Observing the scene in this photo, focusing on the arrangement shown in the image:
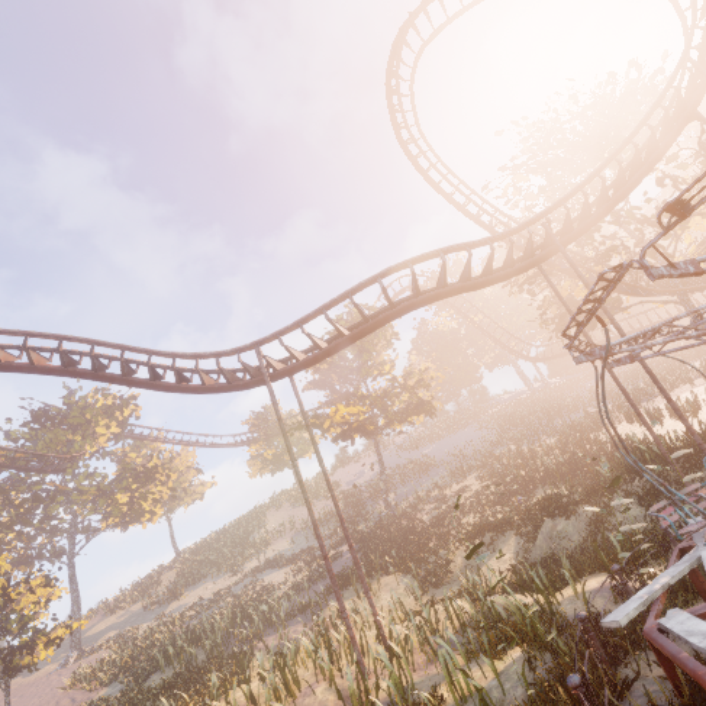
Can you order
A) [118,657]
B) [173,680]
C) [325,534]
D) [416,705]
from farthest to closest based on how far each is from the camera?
[325,534] → [118,657] → [173,680] → [416,705]

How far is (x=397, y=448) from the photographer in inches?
2575

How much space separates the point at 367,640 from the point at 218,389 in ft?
30.0

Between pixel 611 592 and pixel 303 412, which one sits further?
pixel 303 412

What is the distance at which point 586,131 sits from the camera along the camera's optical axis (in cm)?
2490

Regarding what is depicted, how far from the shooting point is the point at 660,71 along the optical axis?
23.2 metres

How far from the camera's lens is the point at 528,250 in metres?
15.4

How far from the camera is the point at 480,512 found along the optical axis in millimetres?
26409

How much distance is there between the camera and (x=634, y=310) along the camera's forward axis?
253ft

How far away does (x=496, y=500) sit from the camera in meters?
26.5

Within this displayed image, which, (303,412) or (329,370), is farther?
(329,370)

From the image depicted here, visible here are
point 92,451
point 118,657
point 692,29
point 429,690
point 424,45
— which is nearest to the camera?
point 429,690

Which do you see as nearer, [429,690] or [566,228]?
[429,690]

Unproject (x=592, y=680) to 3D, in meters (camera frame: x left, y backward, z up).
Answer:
(-3.27, -6.58, -4.40)

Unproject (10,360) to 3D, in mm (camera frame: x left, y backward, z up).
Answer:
(11172, -15939, -141)

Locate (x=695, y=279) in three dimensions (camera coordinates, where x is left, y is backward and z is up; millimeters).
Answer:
(-21814, -28069, 4757)

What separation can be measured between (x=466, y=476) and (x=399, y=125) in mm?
26547

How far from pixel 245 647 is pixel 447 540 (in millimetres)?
10241

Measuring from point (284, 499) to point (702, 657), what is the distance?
58.3 meters

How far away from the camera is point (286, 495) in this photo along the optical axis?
2430 inches

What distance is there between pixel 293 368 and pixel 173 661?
629 inches

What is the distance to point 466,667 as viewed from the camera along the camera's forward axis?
34.7 ft

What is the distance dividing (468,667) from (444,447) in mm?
46086
